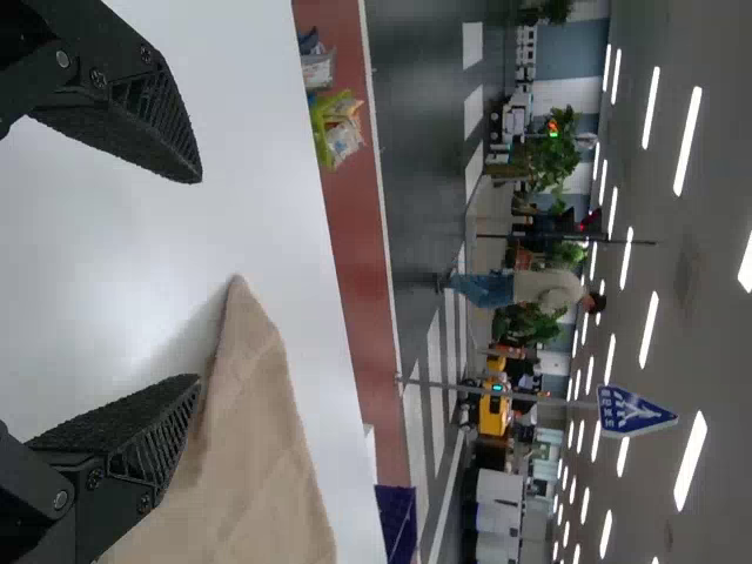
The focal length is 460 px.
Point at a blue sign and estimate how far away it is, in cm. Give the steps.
Pixel: (628, 414)
Edges: (599, 411), (670, 411)
Span in pixels = 670 − 599 = 71 px
Real span ≈ 46.7 cm
Distance from the camera = focal length × real span / span in pixels = 460 × 46.7 / 71 = 302.6 cm
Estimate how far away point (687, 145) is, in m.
5.41
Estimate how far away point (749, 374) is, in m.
3.66
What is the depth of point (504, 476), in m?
8.12
